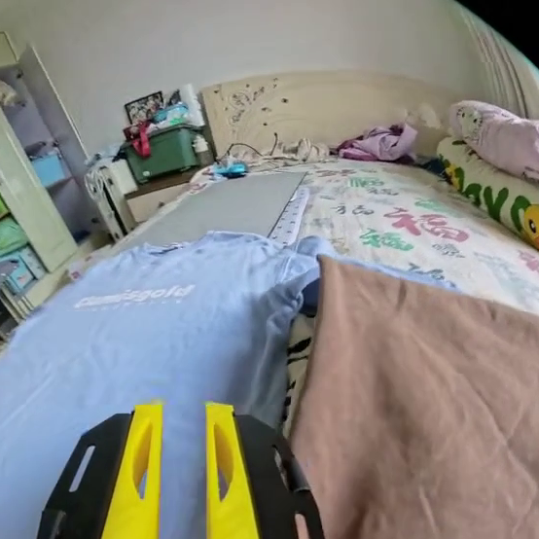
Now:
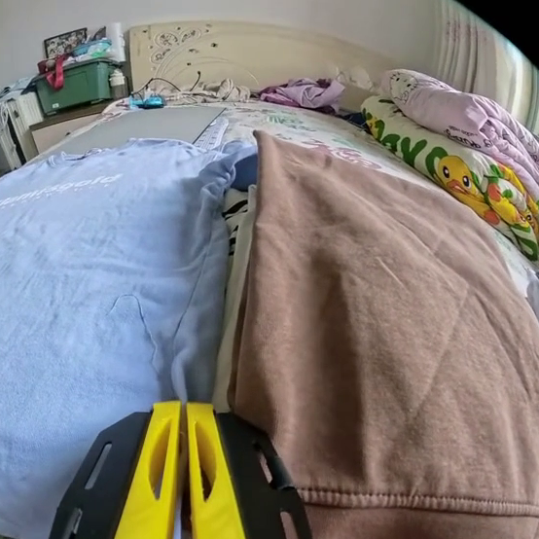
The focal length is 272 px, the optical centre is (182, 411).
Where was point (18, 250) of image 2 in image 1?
[91, 381]
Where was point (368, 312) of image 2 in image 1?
out of view
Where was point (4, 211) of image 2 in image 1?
[87, 315]
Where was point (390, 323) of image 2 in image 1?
out of view
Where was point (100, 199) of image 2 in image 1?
[171, 323]
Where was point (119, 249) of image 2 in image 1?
[178, 402]
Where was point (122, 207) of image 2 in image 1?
[189, 338]
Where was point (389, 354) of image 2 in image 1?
out of view
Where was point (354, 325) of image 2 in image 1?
out of view
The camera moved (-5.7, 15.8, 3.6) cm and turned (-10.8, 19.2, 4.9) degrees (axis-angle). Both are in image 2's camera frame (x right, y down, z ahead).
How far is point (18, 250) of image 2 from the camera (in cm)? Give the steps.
Same point in image 1: (91, 381)
Lens distortion: too large to triangulate
Estimated depth ≈ 39.8 cm
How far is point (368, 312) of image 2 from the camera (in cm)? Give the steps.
Same point in image 1: out of view, so can't triangulate
Estimated depth ≈ 18.6 cm
